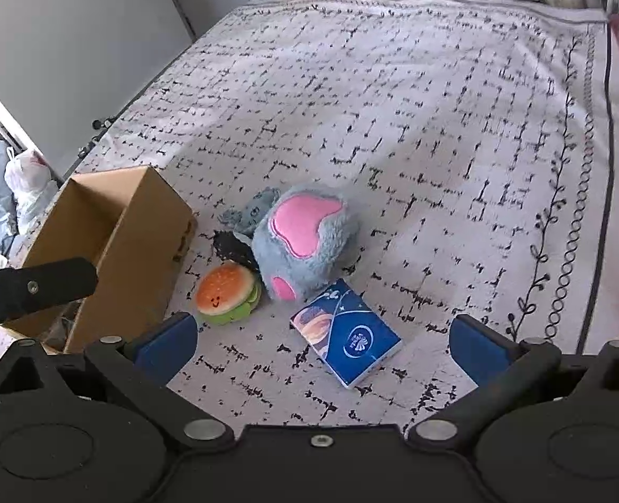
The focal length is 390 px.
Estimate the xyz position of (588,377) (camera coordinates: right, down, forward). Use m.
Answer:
(0.058, 0.028, 0.065)

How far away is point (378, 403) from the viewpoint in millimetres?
269

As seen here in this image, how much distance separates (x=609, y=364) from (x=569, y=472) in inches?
1.51

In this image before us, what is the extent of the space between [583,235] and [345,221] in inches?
8.43

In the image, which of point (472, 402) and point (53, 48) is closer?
point (472, 402)

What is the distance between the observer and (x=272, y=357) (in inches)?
12.25

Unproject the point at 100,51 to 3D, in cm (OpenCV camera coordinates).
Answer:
(-88.2, -81.0, 131.6)

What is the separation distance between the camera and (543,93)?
38.1cm

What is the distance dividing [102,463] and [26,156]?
65.25 inches

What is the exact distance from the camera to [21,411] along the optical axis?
0.053 metres

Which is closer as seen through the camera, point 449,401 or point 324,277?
point 449,401

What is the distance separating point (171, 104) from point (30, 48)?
105.6cm

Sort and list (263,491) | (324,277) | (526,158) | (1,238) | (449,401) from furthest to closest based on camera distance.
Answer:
(1,238)
(526,158)
(324,277)
(449,401)
(263,491)

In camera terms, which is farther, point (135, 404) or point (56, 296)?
point (56, 296)

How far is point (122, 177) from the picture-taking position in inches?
14.98

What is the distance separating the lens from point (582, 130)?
33.8cm

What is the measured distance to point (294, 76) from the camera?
53.5 centimetres

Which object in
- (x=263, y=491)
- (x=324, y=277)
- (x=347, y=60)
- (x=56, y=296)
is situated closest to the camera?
(x=263, y=491)

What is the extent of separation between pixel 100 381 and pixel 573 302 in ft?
1.041

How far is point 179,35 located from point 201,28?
11.8 centimetres

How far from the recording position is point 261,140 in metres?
0.466

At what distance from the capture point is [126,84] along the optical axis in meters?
1.494

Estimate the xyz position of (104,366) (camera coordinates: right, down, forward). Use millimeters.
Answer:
(-45, 26, 75)
